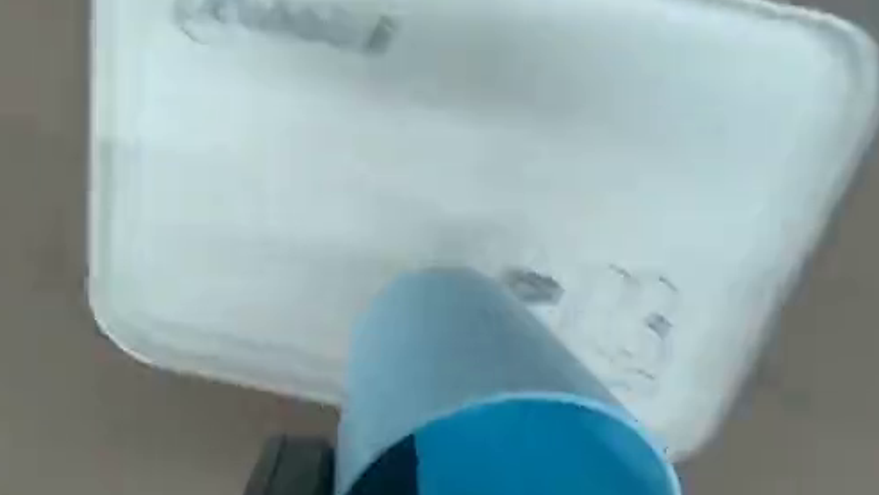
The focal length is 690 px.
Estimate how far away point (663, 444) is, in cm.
34.8
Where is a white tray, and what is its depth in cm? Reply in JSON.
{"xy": [351, 97], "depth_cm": 28.9}
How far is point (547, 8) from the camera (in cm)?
26.8
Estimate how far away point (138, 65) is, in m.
0.288
